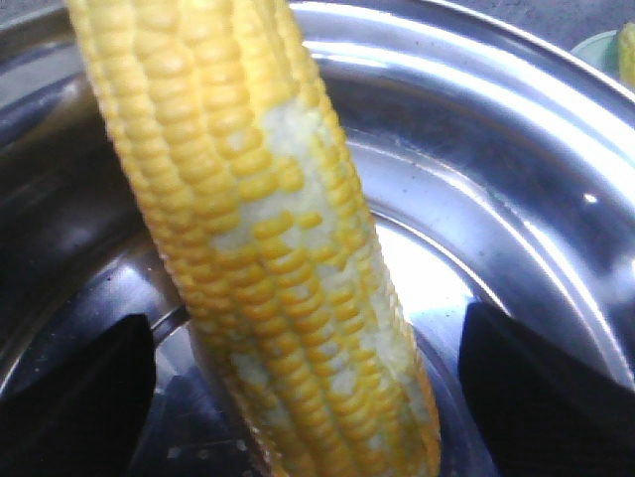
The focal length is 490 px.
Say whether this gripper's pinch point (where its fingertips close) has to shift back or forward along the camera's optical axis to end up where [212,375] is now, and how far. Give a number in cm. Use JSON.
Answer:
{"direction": "forward", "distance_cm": 1.9}

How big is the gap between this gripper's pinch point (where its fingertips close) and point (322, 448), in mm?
26

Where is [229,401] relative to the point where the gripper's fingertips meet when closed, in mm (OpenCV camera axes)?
(-20, 20, 15)

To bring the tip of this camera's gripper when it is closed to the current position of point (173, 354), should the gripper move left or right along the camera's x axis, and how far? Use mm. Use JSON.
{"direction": "left", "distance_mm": 38}

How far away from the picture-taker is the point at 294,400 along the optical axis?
0.098 m

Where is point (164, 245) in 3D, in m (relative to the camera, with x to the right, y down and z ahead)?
(-0.027, 0.005, 0.096)

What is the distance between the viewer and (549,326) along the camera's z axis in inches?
6.13

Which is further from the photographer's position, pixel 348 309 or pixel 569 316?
pixel 569 316

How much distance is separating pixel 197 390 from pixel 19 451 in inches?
3.04

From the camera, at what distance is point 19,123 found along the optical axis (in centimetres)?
11.1

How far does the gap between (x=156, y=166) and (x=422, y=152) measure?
8.7 cm

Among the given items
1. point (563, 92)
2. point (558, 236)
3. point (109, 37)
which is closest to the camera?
point (109, 37)

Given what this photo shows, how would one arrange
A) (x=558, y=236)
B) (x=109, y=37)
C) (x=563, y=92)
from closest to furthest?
(x=109, y=37), (x=563, y=92), (x=558, y=236)

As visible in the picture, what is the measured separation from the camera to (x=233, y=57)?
3.30 inches

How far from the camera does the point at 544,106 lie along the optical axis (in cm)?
12.7

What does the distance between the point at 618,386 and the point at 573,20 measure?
0.291 metres

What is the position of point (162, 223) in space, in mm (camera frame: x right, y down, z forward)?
(-26, 1, 92)

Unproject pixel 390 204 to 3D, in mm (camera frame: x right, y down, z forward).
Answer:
(29, -5, 162)

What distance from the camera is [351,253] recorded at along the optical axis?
95 millimetres

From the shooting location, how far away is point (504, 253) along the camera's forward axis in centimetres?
15.9

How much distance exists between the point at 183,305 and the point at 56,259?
38mm

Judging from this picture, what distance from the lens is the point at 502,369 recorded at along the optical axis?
0.098 m

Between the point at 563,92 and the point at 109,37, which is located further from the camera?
the point at 563,92

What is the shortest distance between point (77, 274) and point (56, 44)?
69 mm

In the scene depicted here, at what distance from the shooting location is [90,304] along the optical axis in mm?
148

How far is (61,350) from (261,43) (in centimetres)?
11.3
